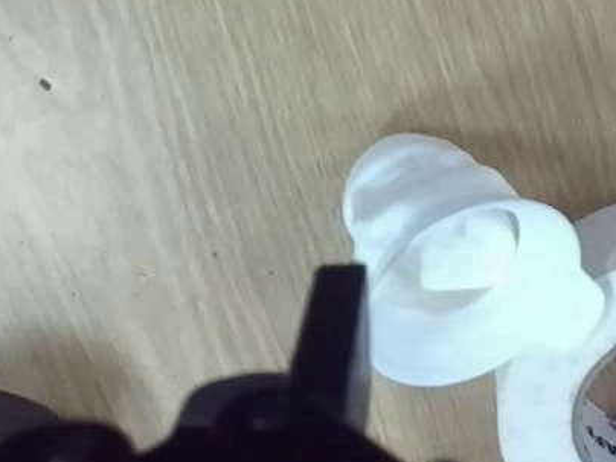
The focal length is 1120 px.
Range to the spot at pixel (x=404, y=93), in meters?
0.408 meters
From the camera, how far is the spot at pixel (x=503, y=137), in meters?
0.407 meters
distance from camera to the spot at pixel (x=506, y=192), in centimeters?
35.4 centimeters
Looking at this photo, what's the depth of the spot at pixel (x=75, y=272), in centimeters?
46.4 centimeters
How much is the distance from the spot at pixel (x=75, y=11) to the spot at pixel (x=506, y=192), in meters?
0.172 meters
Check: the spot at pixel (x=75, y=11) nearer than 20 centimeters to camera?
no
